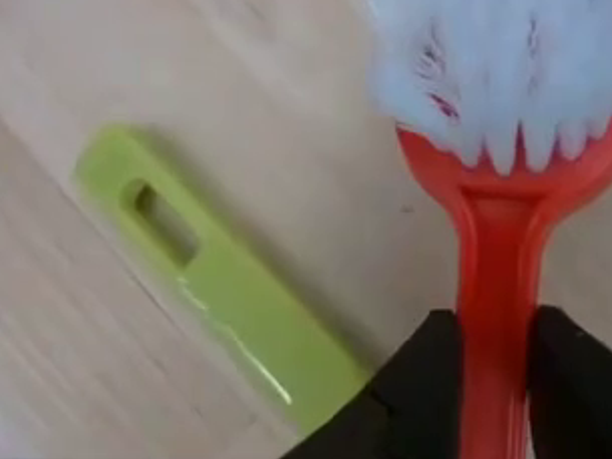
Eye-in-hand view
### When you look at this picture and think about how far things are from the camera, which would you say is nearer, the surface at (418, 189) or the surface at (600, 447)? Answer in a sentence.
The closer one is the surface at (600, 447).

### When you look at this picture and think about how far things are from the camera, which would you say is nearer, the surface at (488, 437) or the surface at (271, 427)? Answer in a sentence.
The closer one is the surface at (488, 437).

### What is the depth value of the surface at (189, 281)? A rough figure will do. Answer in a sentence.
That's 6in.

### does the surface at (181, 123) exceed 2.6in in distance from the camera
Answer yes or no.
Yes.

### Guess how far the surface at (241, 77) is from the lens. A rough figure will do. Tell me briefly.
5in from the camera.

